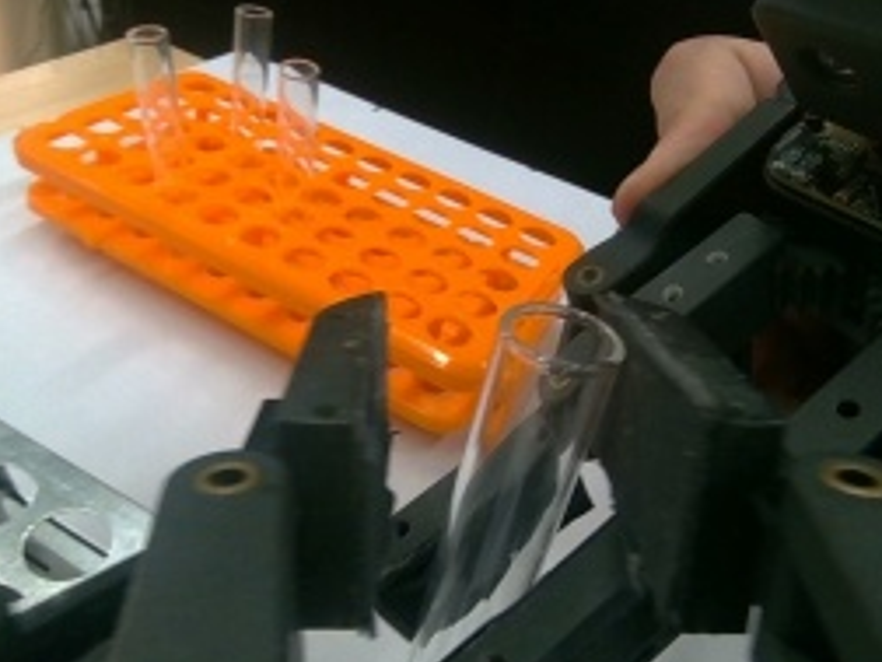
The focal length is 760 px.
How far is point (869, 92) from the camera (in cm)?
10.3
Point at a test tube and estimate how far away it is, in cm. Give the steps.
Location: (516, 520)
Opposite edges: (450, 528), (544, 556)
Apparent size = √((544 − 450)² + (556 − 528)²) = 98 px
Actual size ≈ 1.3 cm
Depth = focal length × actual size ÷ apparent size = 760 × 1.3 ÷ 98 = 10.1 cm
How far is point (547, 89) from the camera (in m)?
1.08
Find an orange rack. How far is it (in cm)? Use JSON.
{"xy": [264, 239], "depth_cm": 32.0}
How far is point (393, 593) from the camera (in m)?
0.12
